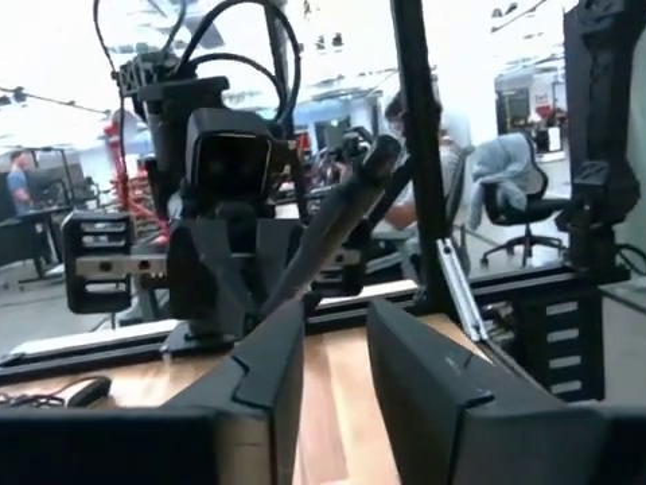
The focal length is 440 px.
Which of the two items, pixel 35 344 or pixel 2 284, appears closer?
pixel 35 344

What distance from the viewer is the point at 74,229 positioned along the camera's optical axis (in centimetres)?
23.9

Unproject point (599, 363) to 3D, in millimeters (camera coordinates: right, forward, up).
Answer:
(418, 674, -183)

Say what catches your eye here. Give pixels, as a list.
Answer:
- pen [331, 231]

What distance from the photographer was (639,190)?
64.5 cm

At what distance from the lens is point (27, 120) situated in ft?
15.41

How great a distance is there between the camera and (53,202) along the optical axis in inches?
196.67

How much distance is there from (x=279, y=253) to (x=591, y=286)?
610mm

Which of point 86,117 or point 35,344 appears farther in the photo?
point 86,117

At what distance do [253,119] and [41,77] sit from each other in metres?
5.42

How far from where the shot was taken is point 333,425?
1.418 feet

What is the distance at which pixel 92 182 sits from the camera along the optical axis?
5.08 m

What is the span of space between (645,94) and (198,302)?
2.95 m

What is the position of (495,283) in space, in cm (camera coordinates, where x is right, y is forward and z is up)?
(26.9, 69.4, -6.4)

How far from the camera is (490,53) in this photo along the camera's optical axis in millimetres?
4526

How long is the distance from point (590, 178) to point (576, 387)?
1.036 feet

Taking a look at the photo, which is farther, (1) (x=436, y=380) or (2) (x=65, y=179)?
(2) (x=65, y=179)

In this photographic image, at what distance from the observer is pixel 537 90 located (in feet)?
14.73
